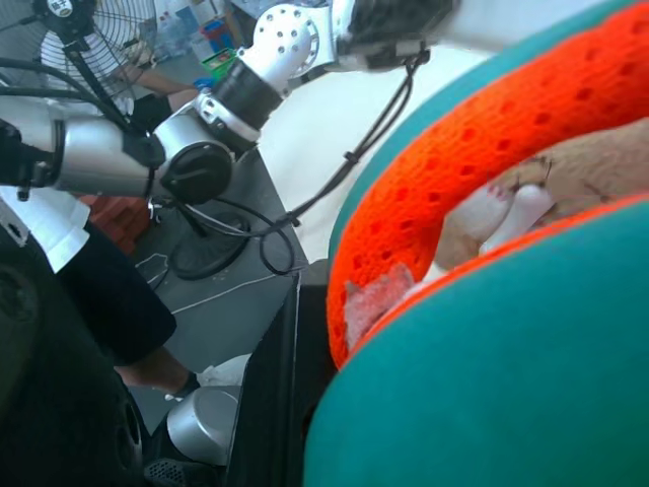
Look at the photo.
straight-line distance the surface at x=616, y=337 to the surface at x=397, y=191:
0.033 metres
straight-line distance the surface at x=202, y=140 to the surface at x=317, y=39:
0.129 metres
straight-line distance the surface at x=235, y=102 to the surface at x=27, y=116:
0.150 metres
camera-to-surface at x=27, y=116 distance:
0.273 metres
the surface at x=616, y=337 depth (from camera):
0.045 metres
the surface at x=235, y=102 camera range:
0.341 metres
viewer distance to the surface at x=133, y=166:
0.314 metres
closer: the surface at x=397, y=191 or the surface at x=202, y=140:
The surface at x=397, y=191
